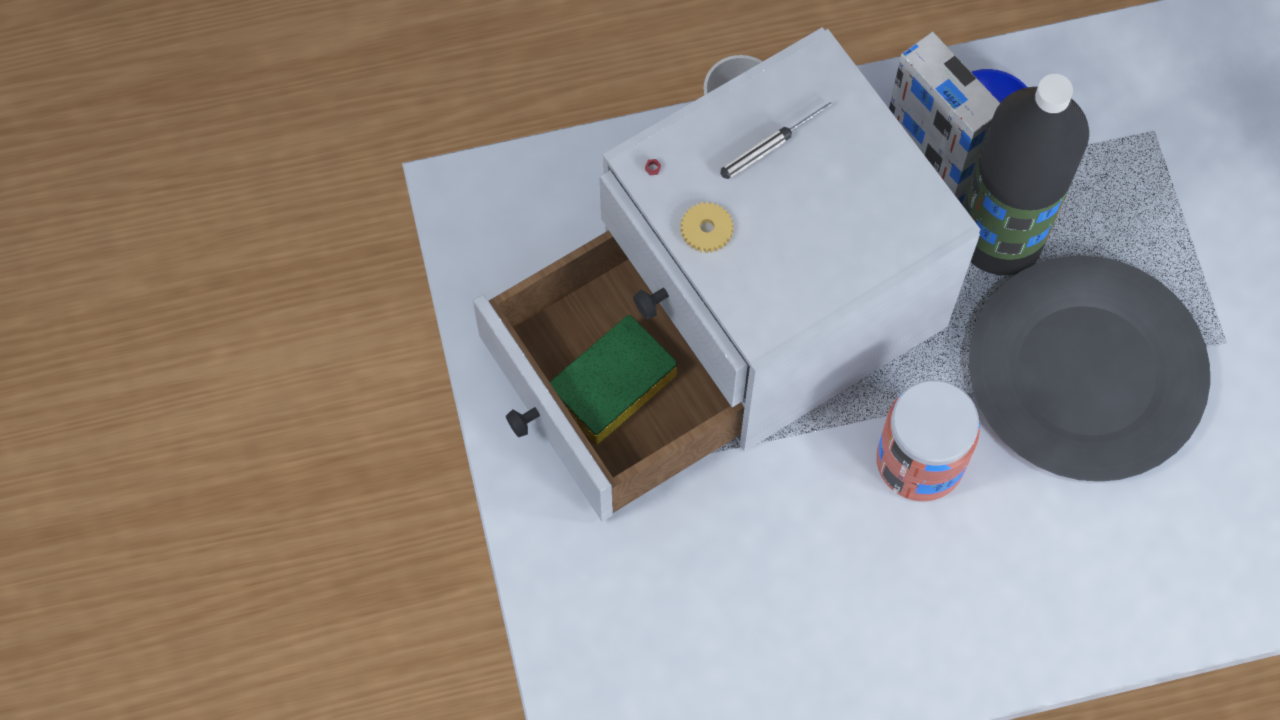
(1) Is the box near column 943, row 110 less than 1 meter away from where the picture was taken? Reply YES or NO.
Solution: NO.
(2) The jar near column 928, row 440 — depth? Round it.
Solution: 2.0 meters.
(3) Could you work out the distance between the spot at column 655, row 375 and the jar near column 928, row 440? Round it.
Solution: 0.3 meters.
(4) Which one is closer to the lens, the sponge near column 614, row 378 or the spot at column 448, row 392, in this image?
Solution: The sponge near column 614, row 378.
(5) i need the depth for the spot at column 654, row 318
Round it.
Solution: 2.2 meters.
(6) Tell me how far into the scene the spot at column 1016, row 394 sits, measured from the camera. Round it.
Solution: 2.1 meters.
